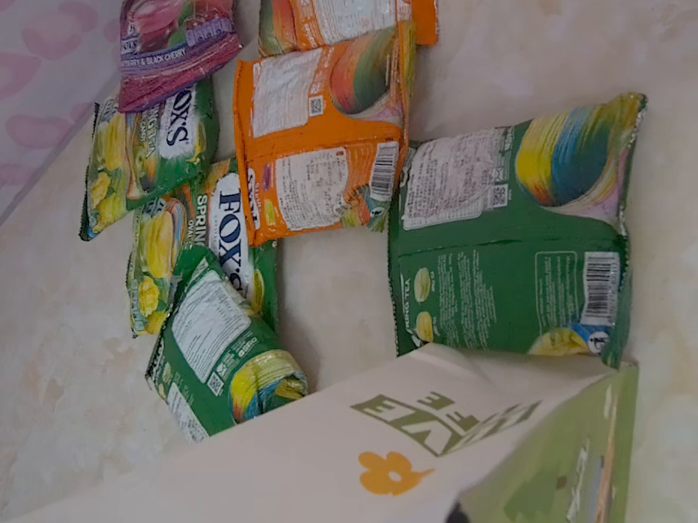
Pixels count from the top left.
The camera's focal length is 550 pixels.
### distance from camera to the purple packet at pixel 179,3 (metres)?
0.467 m

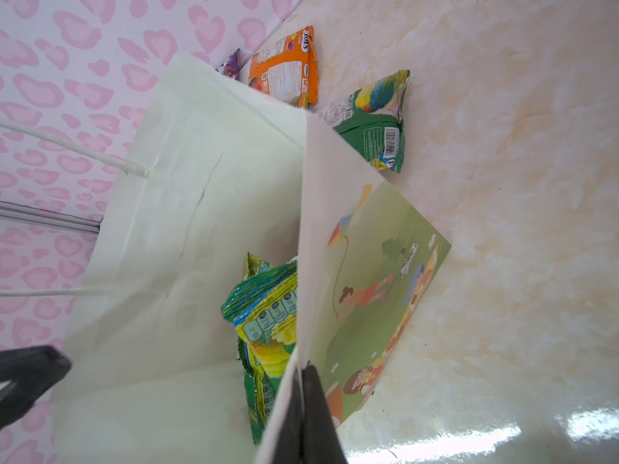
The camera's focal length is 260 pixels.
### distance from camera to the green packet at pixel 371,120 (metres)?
0.327 m

